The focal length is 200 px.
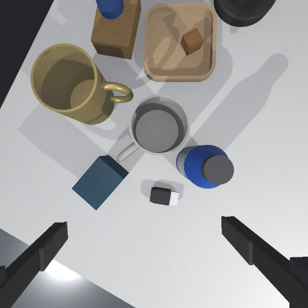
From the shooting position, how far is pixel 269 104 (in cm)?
33.9

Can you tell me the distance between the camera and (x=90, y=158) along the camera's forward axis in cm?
33.4

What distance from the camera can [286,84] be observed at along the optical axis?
339 mm

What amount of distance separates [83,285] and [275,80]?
48.86 inches

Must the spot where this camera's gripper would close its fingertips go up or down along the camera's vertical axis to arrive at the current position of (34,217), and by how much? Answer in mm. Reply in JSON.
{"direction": "down", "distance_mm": 60}

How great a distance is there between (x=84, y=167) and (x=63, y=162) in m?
0.039

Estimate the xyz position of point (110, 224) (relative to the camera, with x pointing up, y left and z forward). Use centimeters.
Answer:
(-12.0, 7.5, 33.7)

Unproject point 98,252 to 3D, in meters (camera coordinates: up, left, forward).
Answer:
(-0.171, 0.097, 0.337)

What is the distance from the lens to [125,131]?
334 mm

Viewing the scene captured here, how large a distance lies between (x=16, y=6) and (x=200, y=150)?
2.191 feet

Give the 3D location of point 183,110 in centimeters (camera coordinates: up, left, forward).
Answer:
(5.4, -3.6, 25.0)

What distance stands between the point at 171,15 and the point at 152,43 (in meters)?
0.054

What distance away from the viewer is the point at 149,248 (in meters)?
0.339

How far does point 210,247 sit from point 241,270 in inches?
2.47

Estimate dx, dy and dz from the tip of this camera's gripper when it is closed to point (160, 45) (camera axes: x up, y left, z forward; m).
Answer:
(0.231, -0.017, 0.188)

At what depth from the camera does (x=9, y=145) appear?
0.330 metres

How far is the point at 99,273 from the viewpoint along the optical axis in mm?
338

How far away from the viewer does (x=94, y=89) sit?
221mm

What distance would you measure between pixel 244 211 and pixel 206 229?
0.069 meters

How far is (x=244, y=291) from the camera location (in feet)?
1.129
